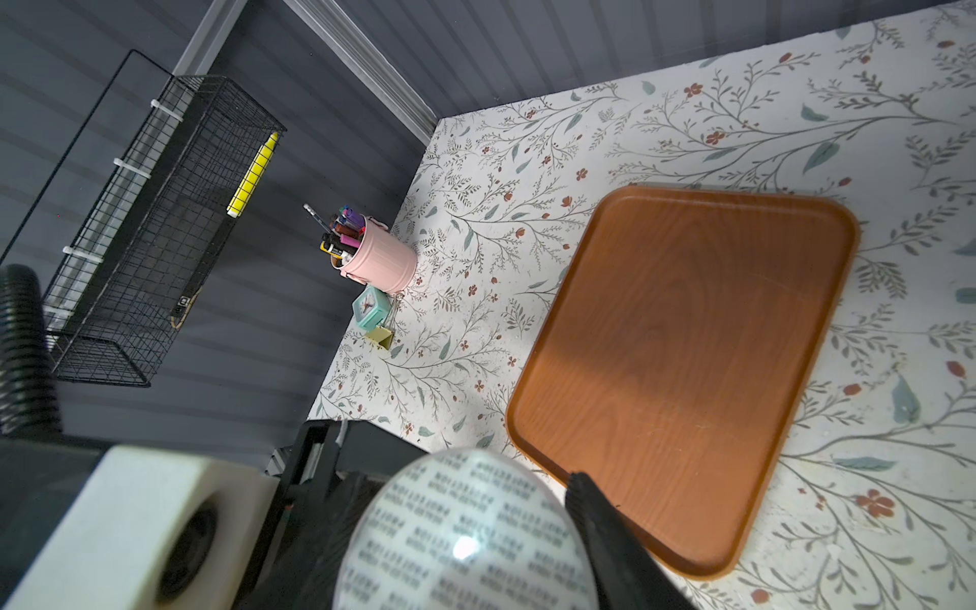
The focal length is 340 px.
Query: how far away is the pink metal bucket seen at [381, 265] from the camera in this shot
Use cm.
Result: Somewhere near 57.0cm.
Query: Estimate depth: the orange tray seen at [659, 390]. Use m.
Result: The depth is 0.313m.
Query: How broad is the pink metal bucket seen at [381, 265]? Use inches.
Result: It measures about 4.1in.
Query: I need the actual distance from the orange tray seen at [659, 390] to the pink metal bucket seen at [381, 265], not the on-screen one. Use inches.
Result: Estimated: 17.1in.
